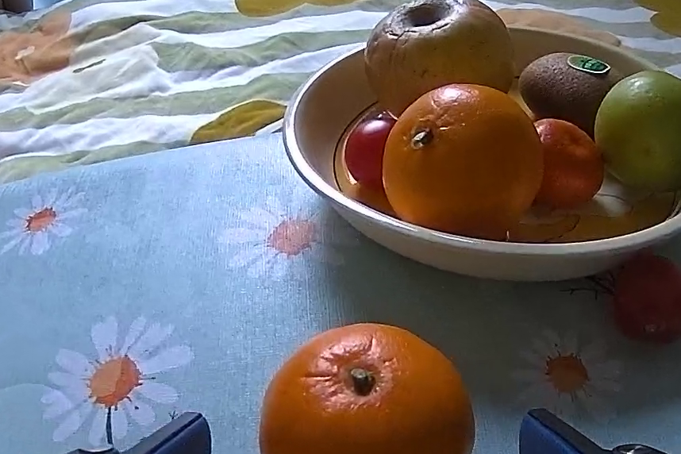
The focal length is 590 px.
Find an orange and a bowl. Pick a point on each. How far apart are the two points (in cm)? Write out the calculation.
Orange: pixel (367, 429), depth ~ 13.8 cm
Bowl: pixel (336, 96), depth ~ 29.1 cm
Gap across the image ~ 13.2 cm
Depth gap = 29.1 - 13.8 = 15.3 cm
Distance = sqrt(gap across the image**2 + depth gap**2) = sqrt(13.2**2 + 15.3**2) = 20.2 cm
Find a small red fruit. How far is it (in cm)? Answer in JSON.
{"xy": [654, 297], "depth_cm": 18.6}
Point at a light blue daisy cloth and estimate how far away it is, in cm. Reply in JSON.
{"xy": [72, 307], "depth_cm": 23.4}
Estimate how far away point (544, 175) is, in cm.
22.3
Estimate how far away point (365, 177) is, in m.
0.247
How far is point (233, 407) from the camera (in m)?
0.194
